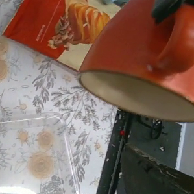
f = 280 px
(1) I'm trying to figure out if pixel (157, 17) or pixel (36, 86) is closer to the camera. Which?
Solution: pixel (157, 17)
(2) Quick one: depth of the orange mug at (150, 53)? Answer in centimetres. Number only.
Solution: 11.6
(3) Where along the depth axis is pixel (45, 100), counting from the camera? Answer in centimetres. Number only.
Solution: 46.3
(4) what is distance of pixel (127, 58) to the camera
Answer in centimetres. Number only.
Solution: 11.8
